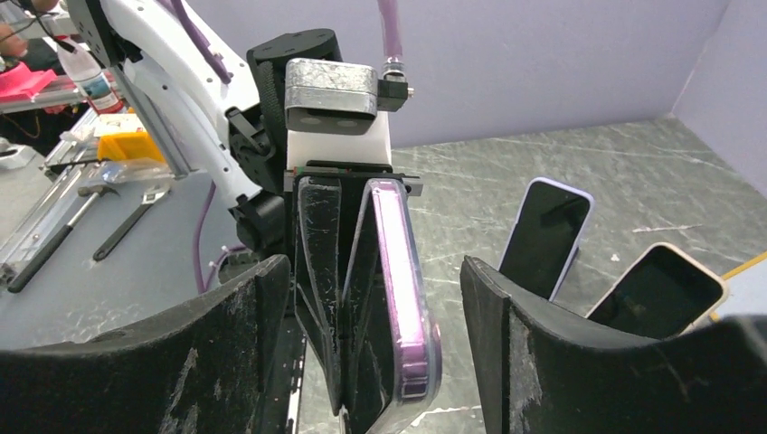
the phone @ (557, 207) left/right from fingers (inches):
7.7 to the right
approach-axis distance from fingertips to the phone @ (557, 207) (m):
0.214
